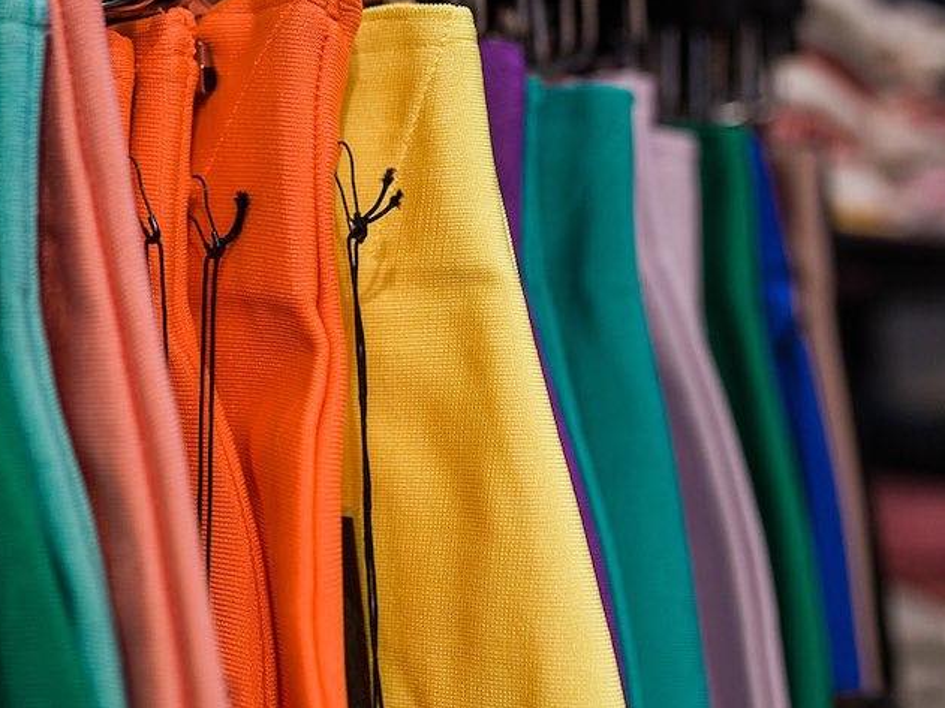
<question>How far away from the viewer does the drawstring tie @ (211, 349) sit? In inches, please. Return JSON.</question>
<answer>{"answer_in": 21.1}</answer>
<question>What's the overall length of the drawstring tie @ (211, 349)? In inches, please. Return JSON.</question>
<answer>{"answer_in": 4.0}</answer>
